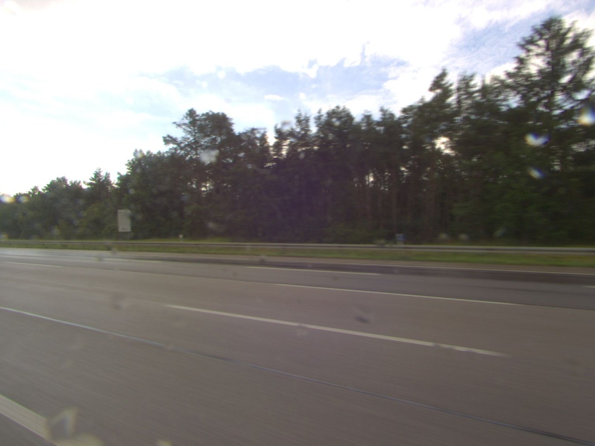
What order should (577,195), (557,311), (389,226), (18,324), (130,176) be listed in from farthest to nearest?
(130,176), (389,226), (577,195), (557,311), (18,324)

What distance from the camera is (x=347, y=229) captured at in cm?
3555

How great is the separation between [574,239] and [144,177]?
48.7 metres

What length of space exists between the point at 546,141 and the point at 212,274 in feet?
95.6

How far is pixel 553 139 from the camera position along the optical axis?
25.7m

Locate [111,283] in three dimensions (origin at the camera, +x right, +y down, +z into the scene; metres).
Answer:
(-5.61, 1.76, 11.09)

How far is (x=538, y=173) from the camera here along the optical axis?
25.7 meters

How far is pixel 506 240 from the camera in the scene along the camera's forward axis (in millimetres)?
27889

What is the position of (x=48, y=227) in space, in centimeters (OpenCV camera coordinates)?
(-4350, 68, 6439)

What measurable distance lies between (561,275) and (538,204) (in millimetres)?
13194

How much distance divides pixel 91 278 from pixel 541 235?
27.1 m

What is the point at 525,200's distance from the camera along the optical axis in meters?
24.6

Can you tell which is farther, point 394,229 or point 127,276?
point 394,229

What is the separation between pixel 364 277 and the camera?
12738 millimetres

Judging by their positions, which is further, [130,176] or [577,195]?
[130,176]

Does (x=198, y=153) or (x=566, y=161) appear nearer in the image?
(x=566, y=161)

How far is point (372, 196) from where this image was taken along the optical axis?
4214 cm

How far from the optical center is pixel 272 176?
37.7m

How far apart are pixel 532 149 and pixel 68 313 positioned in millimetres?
27653

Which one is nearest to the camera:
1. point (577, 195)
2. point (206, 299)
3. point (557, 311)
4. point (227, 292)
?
point (557, 311)

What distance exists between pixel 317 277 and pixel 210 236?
33.9m

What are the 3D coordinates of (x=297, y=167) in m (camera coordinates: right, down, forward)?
(-0.02, -5.49, 37.87)

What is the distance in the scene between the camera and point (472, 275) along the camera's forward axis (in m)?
13.1
